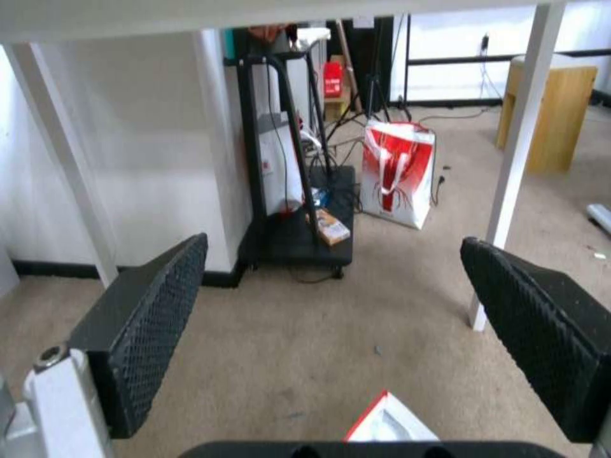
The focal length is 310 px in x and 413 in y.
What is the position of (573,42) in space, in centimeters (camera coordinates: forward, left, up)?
(238.7, -210.1, 111.9)

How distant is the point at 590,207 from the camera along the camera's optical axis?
1274 millimetres

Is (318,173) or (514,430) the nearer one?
(514,430)

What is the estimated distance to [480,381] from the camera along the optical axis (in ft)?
2.526

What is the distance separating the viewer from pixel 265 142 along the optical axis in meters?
1.088

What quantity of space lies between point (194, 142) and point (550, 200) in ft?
5.092

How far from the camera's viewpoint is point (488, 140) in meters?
2.007

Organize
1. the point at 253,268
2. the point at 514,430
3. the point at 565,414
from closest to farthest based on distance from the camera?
the point at 565,414 → the point at 514,430 → the point at 253,268

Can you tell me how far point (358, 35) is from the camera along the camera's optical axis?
2.533 meters

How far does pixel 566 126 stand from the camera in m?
1.555

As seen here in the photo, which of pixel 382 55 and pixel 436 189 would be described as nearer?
pixel 436 189

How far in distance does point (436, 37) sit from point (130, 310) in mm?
2955

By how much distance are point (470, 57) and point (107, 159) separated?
2.447m

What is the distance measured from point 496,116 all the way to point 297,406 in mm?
2432

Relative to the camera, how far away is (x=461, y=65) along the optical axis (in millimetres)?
2533

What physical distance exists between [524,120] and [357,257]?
645mm

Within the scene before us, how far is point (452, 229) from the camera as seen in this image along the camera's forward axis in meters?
1.289

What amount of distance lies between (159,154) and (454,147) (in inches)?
68.29

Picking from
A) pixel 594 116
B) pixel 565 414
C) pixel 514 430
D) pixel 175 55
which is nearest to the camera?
pixel 565 414

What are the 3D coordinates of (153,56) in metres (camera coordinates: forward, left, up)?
(0.831, 0.415, 0.359)

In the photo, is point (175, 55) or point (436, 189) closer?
point (175, 55)

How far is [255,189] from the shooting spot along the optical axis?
42.10 inches

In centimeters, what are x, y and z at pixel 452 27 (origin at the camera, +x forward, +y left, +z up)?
(247.6, -118.7, 124.9)
